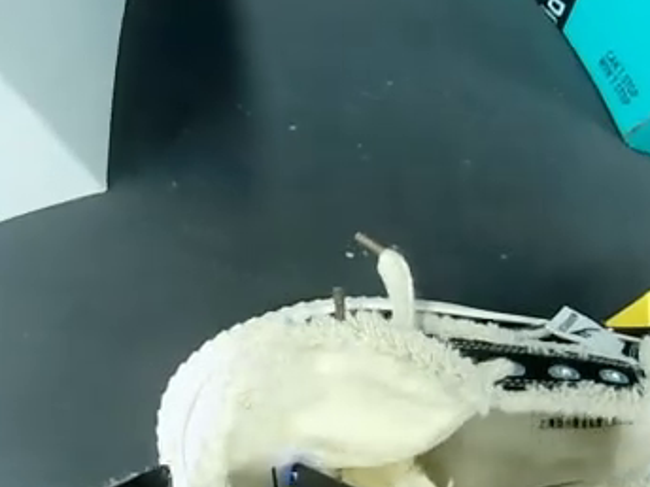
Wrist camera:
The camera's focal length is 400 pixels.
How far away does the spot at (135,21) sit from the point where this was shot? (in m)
Roughly 0.23m.
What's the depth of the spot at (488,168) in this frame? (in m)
0.22m from the camera.
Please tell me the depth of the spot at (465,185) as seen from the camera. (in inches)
8in, roughly.
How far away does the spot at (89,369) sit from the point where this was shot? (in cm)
Approximately 15cm.
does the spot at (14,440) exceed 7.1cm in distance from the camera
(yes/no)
yes
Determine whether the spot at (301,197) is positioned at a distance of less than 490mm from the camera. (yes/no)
yes
